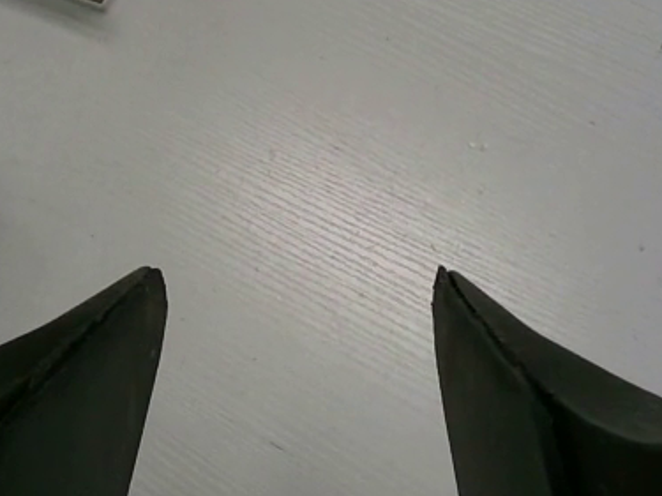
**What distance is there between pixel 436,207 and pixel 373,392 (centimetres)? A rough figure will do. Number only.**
10

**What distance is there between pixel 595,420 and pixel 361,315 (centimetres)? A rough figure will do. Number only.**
26

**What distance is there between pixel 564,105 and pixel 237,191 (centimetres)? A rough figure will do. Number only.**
18

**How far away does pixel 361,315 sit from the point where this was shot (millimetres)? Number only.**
337

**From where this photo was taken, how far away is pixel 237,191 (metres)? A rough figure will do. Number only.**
0.35

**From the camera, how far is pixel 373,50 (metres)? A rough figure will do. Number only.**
0.37

